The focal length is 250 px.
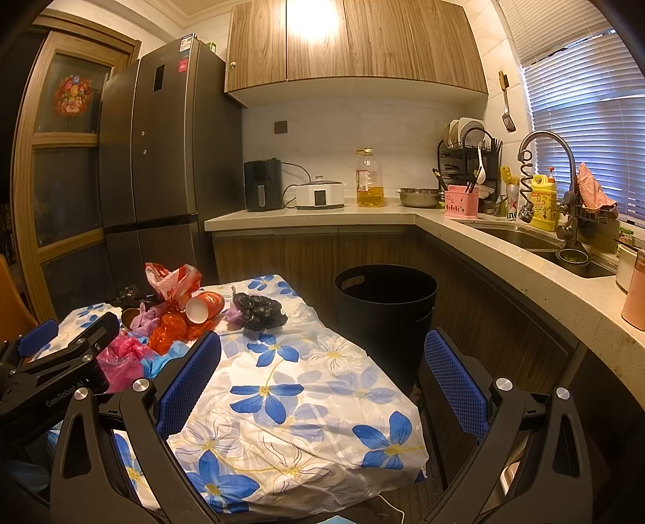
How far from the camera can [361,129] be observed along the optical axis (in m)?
1.43

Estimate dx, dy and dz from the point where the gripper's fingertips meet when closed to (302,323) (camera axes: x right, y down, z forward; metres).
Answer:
(-0.038, 0.082, 0.359)

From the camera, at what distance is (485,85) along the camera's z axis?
0.94 m

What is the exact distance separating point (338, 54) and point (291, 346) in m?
1.40

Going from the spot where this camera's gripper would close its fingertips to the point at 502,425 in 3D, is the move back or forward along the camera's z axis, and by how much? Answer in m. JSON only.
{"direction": "back", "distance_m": 0.081}

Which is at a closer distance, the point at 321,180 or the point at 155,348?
the point at 155,348

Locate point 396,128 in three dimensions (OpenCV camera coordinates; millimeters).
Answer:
(490, -882, 1402)

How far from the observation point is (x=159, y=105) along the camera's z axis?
0.81m

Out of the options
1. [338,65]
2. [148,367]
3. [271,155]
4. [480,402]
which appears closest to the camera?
[480,402]

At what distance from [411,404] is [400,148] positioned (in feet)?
5.05

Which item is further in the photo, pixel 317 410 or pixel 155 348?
pixel 155 348

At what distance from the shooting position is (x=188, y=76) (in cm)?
77.2

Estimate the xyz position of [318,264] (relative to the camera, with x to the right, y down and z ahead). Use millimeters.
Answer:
(-10, 1, 1132)

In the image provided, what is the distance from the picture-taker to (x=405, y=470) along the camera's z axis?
221 millimetres

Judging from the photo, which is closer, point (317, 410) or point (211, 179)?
point (317, 410)

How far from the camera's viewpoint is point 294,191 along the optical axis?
1466 mm

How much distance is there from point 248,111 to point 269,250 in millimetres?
1065

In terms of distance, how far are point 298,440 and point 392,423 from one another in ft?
0.40

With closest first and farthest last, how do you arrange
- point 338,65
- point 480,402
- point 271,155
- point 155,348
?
point 480,402
point 155,348
point 338,65
point 271,155

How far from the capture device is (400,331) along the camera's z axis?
42.8 cm

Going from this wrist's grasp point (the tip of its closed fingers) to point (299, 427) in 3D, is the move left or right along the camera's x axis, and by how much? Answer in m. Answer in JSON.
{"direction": "left", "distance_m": 0.028}

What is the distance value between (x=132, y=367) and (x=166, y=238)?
3.055ft

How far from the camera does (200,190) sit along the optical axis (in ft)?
3.47

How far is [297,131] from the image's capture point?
1463 mm

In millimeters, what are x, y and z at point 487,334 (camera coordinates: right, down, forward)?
(381, 162, 462)

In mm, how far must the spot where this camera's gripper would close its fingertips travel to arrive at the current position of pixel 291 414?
231

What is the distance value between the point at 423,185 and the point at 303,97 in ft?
3.20
